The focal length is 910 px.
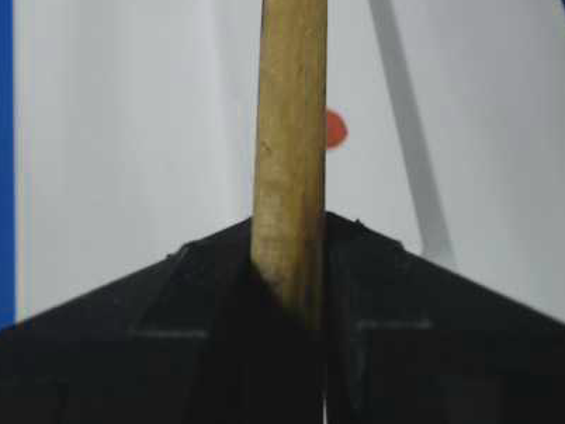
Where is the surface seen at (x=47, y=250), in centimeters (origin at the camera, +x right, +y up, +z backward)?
(-8.3, -1.4, -32.5)

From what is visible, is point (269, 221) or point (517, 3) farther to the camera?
point (517, 3)

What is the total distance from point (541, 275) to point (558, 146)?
5.3cm

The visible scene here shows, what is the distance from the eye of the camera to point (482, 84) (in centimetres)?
35.2

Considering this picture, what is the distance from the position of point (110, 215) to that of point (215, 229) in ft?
0.127

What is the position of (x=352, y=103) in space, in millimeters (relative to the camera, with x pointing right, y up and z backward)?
(26, 40, -337)

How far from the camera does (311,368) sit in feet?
0.404

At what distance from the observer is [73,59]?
36.1 cm

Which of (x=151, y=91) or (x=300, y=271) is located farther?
(x=151, y=91)

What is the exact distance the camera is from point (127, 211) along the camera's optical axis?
33.1 cm

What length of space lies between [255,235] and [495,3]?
273 millimetres

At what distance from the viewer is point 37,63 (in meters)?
0.361

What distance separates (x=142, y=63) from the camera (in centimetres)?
35.9

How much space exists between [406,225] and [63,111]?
0.452ft

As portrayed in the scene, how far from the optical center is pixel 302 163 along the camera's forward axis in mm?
130

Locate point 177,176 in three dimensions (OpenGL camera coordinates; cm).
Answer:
(-3.9, 1.3, -33.7)

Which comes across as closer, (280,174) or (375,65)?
(280,174)

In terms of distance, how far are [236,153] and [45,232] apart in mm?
74

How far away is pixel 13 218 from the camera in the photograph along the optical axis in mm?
332

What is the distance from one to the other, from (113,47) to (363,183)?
0.117 metres

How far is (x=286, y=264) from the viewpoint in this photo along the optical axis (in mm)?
126
